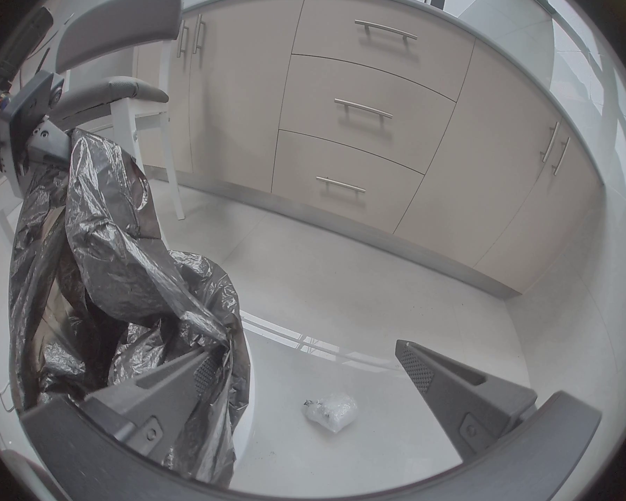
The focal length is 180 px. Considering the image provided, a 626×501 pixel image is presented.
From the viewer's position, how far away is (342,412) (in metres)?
0.237

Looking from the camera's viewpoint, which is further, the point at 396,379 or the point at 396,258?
the point at 396,258

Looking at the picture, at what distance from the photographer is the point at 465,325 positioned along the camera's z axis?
20.04 inches

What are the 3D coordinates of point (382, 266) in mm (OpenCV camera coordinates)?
(256, 56, 642)

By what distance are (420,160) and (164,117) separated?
0.730 metres

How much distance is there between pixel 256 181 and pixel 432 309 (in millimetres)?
760

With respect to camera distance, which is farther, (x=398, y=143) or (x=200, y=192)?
(x=200, y=192)

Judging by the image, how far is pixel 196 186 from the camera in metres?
0.762

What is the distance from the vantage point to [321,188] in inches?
22.47

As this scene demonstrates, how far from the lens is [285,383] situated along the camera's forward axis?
30.7cm

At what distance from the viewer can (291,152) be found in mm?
518

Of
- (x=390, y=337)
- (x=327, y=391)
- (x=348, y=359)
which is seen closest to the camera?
(x=327, y=391)

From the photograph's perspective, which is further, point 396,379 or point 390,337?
point 390,337

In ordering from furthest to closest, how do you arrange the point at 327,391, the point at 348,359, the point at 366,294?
the point at 366,294 → the point at 348,359 → the point at 327,391

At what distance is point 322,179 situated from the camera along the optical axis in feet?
1.734

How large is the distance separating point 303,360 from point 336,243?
1.417ft

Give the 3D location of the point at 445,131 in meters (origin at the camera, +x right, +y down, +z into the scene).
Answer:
(0.353, -0.315, 0.365)

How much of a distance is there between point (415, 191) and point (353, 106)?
29.6 centimetres

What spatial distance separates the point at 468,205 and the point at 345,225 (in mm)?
434

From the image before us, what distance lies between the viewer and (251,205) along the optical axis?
2.456 feet

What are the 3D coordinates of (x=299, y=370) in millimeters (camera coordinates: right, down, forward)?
(-25, 249, 332)

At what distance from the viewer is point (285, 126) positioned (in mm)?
472

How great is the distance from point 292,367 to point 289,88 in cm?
69.5
